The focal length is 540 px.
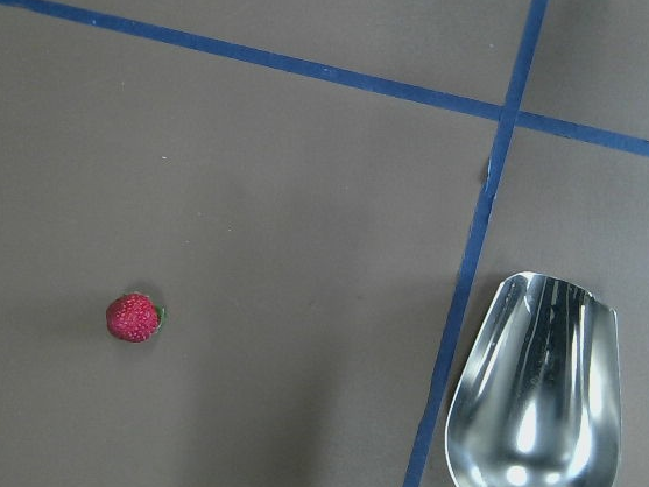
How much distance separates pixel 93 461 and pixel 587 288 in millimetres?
344

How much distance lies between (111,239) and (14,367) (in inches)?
4.37

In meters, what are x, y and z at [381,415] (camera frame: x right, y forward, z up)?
(0.037, 0.348, -0.111)

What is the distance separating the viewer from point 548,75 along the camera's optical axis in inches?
13.64

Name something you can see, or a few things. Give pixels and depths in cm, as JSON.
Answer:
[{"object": "metal scoop", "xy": [534, 411], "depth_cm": 32.3}]

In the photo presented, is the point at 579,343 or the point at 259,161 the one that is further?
the point at 259,161

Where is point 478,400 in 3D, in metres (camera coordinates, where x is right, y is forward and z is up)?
(0.095, 0.330, -0.096)

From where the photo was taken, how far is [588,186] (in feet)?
1.12

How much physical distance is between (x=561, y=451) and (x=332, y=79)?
272 mm

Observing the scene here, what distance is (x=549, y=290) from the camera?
1.097 feet

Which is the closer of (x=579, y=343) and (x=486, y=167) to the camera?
(x=579, y=343)

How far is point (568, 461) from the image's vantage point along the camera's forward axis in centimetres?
31.5

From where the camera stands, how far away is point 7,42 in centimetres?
38.0

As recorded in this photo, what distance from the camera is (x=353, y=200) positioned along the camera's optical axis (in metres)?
0.35

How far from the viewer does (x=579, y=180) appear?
13.48 inches

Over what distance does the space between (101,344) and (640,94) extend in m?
0.39

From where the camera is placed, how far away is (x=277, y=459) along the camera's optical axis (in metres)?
0.35

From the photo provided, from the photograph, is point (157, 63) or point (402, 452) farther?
point (157, 63)
